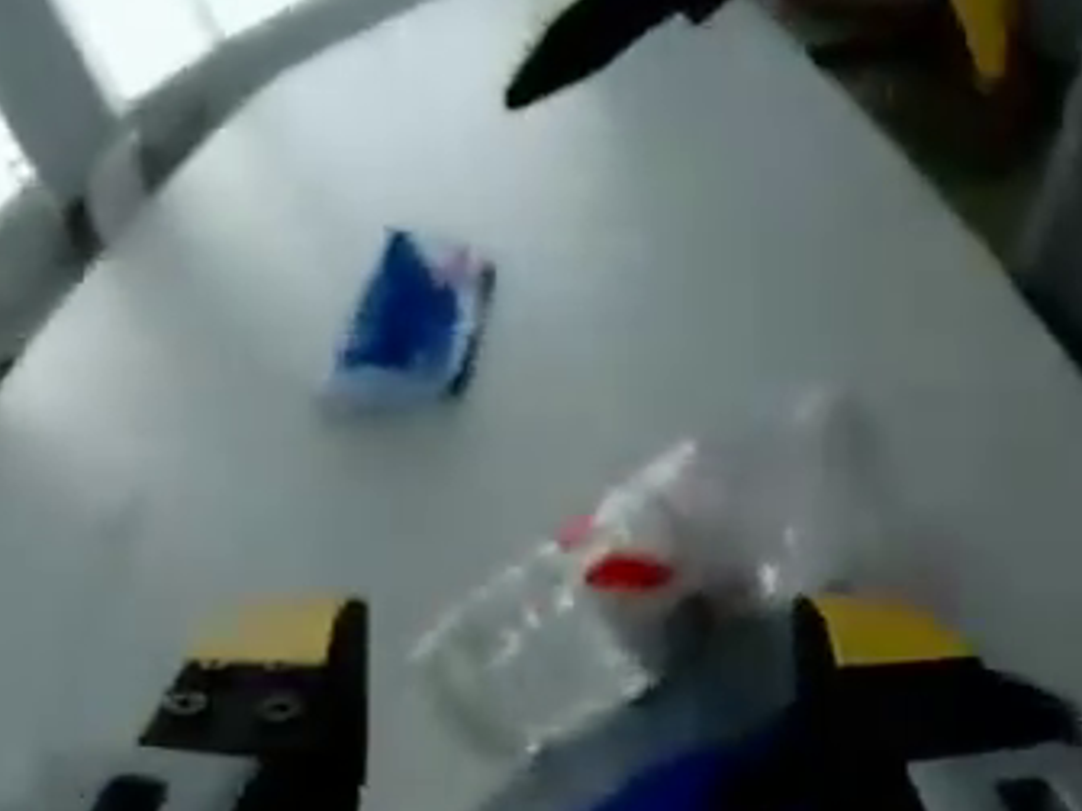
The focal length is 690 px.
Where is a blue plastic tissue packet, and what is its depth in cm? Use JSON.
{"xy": [407, 352], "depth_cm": 39.8}
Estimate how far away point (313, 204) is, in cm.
73.2
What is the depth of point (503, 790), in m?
0.197
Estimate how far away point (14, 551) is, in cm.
42.9
